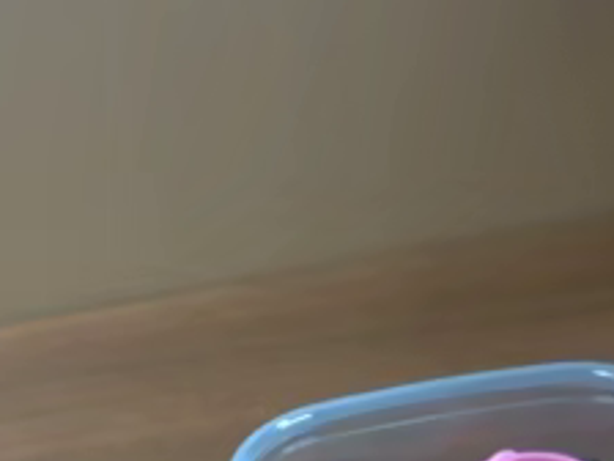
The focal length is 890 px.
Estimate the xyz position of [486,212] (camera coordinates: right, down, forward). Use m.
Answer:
(0.120, -0.011, 0.642)

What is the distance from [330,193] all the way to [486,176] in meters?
0.105

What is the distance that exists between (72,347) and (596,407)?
13.96 inches

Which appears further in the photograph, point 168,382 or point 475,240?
point 475,240

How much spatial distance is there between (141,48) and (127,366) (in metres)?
0.203

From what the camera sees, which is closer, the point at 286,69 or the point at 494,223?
the point at 286,69

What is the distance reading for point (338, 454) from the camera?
333 millimetres

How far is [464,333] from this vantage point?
0.521 meters

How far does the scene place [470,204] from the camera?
2.093 feet

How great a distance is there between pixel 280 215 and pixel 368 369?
0.534 ft

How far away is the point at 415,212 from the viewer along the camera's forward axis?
63.6cm

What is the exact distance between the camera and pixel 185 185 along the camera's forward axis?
0.610 metres

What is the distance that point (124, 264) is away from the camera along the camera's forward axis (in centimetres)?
62.5

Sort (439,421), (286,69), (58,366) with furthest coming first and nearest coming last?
(286,69), (58,366), (439,421)

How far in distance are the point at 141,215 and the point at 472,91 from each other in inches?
9.18

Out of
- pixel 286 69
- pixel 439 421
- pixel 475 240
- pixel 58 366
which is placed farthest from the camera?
pixel 475 240

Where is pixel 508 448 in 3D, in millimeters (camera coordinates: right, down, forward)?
(73, 81, 339)

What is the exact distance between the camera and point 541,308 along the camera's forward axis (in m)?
0.536

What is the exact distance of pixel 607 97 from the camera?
2.037ft

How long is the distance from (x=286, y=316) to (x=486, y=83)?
19.8 centimetres

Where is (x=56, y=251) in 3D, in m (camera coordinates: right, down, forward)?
(-0.178, 0.014, 0.616)

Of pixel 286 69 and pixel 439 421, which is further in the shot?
pixel 286 69

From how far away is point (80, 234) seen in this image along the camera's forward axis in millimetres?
614
